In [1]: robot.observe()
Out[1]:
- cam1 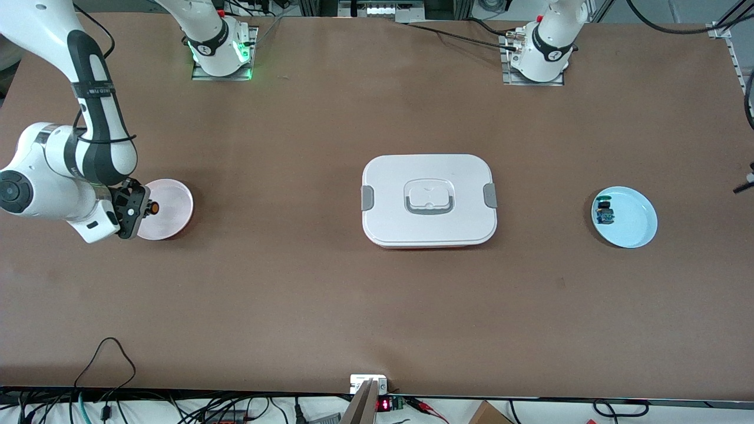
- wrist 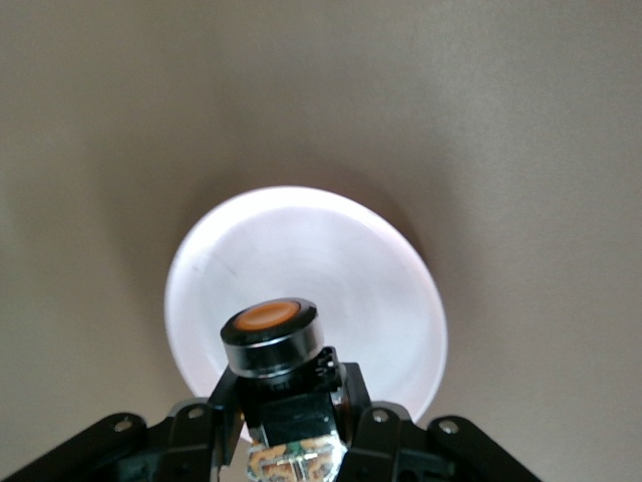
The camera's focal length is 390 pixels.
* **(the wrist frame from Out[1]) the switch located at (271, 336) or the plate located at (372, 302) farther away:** plate
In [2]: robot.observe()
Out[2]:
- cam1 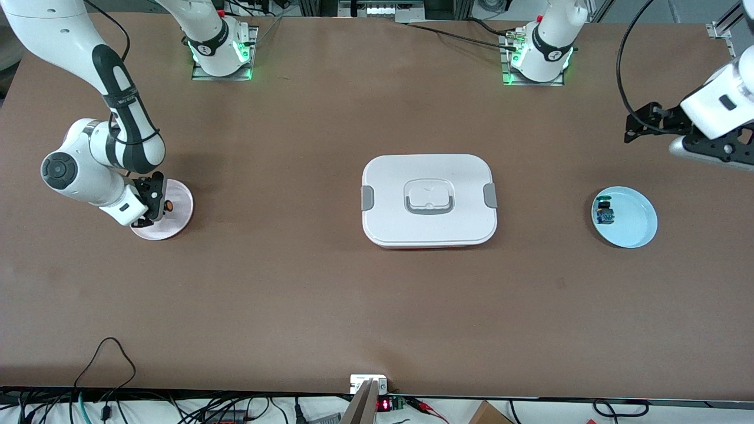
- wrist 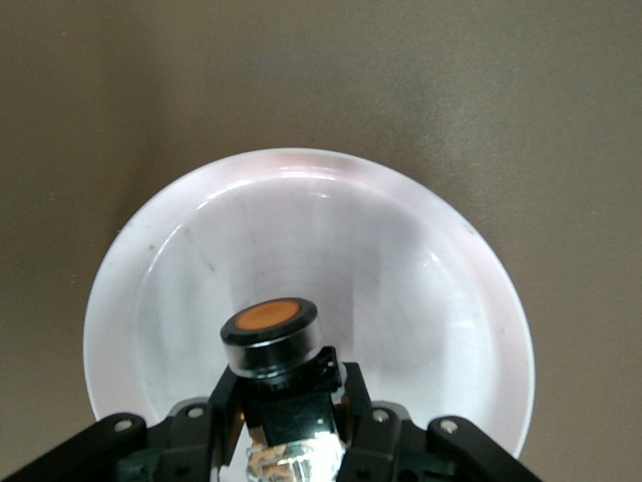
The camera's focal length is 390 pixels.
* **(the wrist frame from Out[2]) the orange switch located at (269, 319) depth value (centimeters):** 13.6
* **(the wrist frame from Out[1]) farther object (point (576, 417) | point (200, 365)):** point (200, 365)
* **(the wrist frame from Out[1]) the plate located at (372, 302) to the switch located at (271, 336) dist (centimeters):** 12.8
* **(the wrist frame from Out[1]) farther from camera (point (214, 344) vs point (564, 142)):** point (214, 344)
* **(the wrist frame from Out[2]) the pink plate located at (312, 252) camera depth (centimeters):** 16.2
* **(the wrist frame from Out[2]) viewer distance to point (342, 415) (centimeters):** 13.5
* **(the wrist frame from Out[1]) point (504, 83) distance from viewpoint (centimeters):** 20.9
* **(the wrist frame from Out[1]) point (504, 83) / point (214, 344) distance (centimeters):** 24.8
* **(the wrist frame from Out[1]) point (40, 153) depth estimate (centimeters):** 28.9
